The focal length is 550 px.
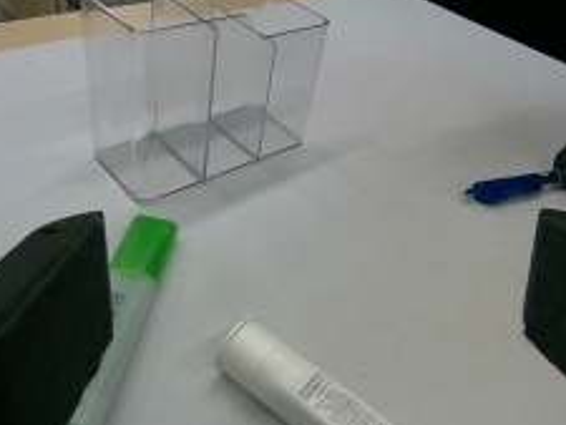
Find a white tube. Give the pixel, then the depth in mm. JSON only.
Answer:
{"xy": [323, 408], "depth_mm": 201}

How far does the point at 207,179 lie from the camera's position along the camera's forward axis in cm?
32.6

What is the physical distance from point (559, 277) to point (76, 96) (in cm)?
35.6

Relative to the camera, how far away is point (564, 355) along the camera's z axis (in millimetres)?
91

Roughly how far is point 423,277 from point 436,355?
49 mm

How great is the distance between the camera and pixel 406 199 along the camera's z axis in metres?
0.343

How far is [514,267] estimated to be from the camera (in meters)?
0.309

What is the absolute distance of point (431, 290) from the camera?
28.5 cm

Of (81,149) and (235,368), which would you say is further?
(81,149)

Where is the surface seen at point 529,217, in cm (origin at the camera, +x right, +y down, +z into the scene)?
(15.6, 0.3, 34.7)

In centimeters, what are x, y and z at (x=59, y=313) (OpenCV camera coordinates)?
(-3.1, 1.4, 7.6)

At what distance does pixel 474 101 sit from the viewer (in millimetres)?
461

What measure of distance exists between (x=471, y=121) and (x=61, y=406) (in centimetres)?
40.9

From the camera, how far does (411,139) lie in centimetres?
39.8

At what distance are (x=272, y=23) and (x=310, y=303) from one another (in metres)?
0.184

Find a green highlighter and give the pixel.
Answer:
(122,315)

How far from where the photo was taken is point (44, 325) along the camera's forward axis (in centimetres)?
7.2

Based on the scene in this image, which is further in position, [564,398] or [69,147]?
[69,147]

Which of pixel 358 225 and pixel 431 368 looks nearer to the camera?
pixel 431 368
